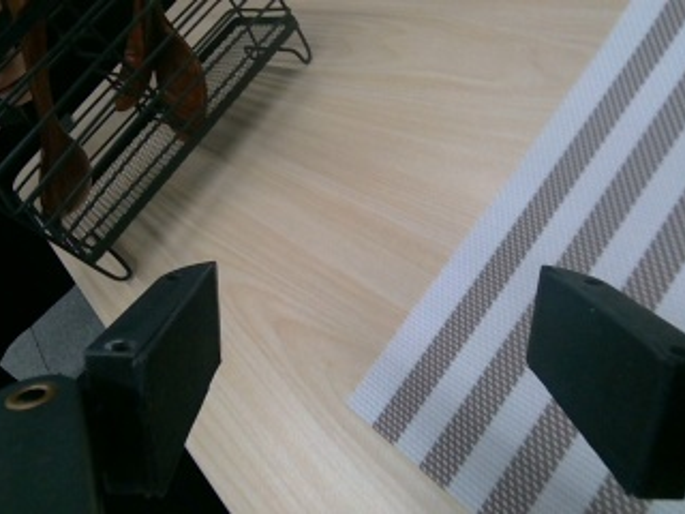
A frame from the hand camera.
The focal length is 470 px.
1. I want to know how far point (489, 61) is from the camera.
Around 24.4 cm.
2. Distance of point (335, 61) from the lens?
Somewhere near 31.3 cm.
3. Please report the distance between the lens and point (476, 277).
Close to 18.5 cm.
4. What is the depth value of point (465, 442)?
15.6 cm or so.
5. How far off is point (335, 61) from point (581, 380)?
It comes to 28.0 cm.
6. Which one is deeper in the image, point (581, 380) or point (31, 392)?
Point (581, 380) sits farther back.
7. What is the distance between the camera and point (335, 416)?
That's 18.2 cm.
